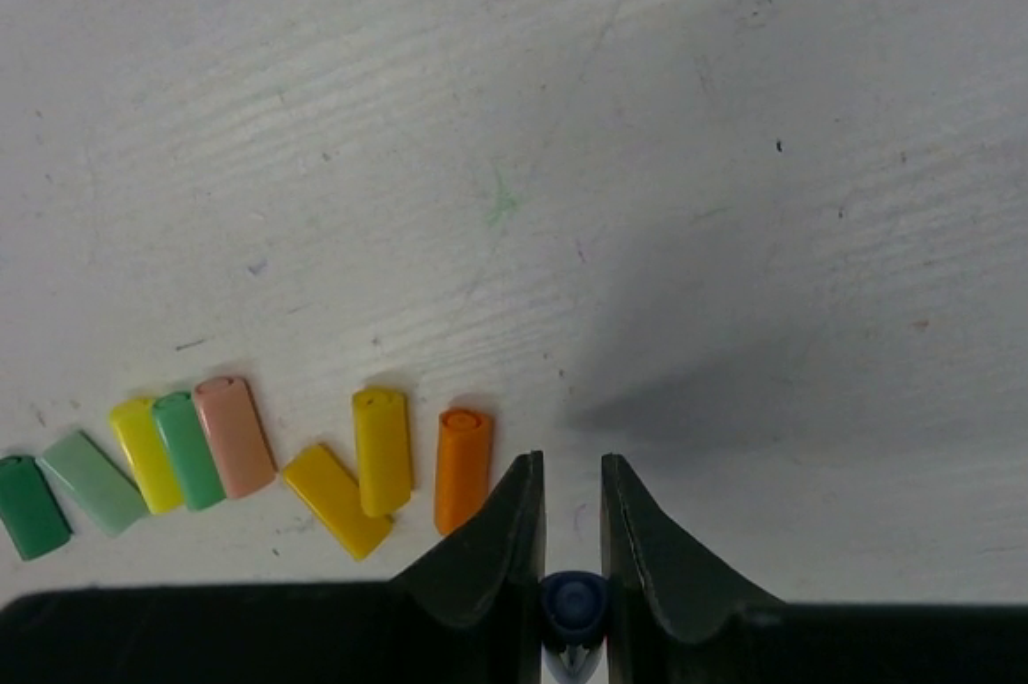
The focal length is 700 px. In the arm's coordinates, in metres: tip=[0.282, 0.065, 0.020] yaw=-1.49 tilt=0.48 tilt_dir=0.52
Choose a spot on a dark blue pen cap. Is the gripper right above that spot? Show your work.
Dark blue pen cap: pixel (572, 603)
Spot straight below the gripper: (585, 411)
Error right in the image ≈ 0.011 m
Error up in the image ≈ 0.000 m
Image right, in the arm's axes = (cos(yaw), sin(yaw)) = (cos(-1.49), sin(-1.49)) = (0.081, -0.997)
Image up, in the arm's axes = (-sin(yaw), cos(yaw)) = (0.997, 0.081)
Move = error right × image right + error up × image up = 0.011 × (0.081, -0.997) + 0.000 × (0.997, 0.081) = (0.001, -0.011) m
Target = tip + move = (0.282, 0.065) + (0.001, -0.011) = (0.283, 0.054) m
Distance to move = √(0.001² + (-0.011)²) = 0.011 m
Lined up (within 0.02 m)? 0.011 < 0.02, so yes
